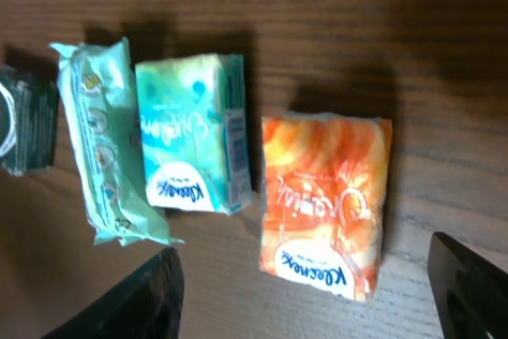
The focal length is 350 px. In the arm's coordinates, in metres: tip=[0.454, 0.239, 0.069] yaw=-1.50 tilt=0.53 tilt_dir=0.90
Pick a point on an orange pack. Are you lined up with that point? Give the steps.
Orange pack: at (326, 149)
Going straight down, the gripper lands at: (340, 227)
Offset right in the image ≈ -0.006 m
Offset up in the image ≈ 0.029 m
Image right, in the arm's axes = (cos(yaw), sin(yaw)) = (cos(-1.50), sin(-1.50)) = (0.071, -0.997)
Image up, in the arm's axes = (-sin(yaw), cos(yaw)) = (0.997, 0.071)
Move = offset right × image right + offset up × image up = -0.006 × (0.071, -0.997) + 0.029 × (0.997, 0.071) = (0.028, 0.008) m
Target = tip + move = (0.454, 0.239) + (0.028, 0.008) = (0.482, 0.247) m
Distance to move = √(0.028² + 0.008²) = 0.029 m
Lined up (within 0.02 m)? 0.029 ≥ 0.02, so no
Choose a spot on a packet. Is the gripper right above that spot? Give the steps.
Packet: at (95, 74)
Going straight down, the gripper lands at: (340, 227)
Offset right in the image ≈ -0.120 m
Offset up in the image ≈ 0.063 m
Image right, in the arm's axes = (cos(yaw), sin(yaw)) = (cos(-1.50), sin(-1.50)) = (0.071, -0.997)
Image up, in the arm's axes = (-sin(yaw), cos(yaw)) = (0.997, 0.071)
Move = offset right × image right + offset up × image up = -0.120 × (0.071, -0.997) + 0.063 × (0.997, 0.071) = (0.054, 0.124) m
Target = tip + move = (0.454, 0.239) + (0.054, 0.124) = (0.508, 0.363) m
Distance to move = √(0.054² + 0.124²) = 0.135 m
Lined up (within 0.02 m)? 0.135 ≥ 0.02, so no
